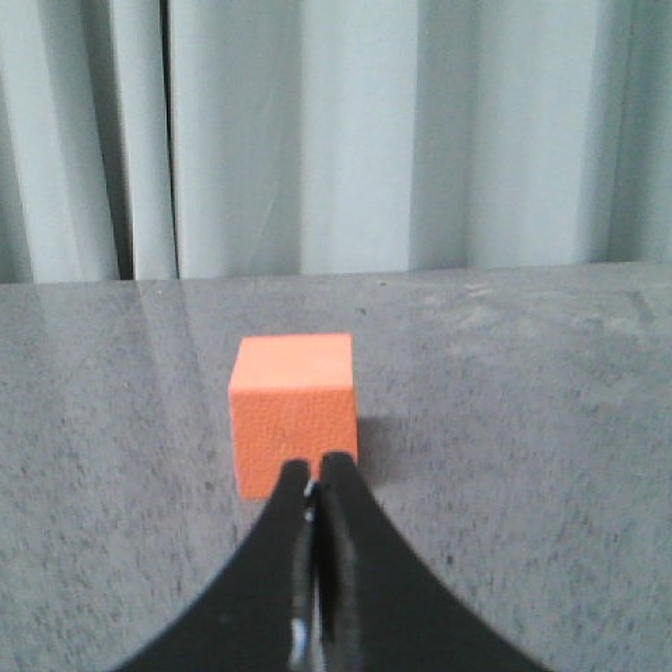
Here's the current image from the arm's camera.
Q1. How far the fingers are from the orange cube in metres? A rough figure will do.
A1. Roughly 0.20 m.

